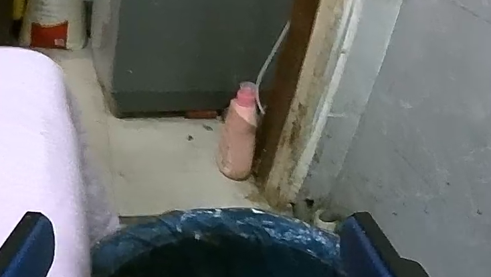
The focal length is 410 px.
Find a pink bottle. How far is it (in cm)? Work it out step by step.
Position in the image: (241, 123)
Edge pixels: (233, 179), (243, 83)
Span in pixels = sqrt((243 - 233)**2 + (179 - 83)**2) = 97 px
Real span ~ 23.8 cm
Distance = focal length * real span / span in pixels = 410 * 23.8 / 97 = 100.6 cm
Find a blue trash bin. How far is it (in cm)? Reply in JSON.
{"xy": [241, 271], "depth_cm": 36.0}
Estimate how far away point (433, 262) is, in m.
0.597
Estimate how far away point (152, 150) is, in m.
1.056
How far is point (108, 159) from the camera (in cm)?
99.9
